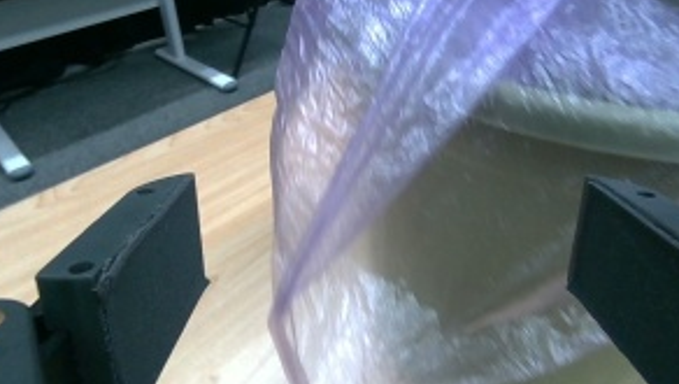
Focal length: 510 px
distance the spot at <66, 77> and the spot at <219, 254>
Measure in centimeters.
Estimated: 200.8cm.
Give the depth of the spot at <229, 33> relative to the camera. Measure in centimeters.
Roughly 236.8cm.
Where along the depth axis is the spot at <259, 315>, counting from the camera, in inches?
Looks like 12.5in.
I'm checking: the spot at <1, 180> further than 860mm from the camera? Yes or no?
yes
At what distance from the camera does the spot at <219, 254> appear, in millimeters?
Roughly 360mm.
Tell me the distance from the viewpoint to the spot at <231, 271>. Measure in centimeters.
The camera is 34.8cm from the spot at <231, 271>.
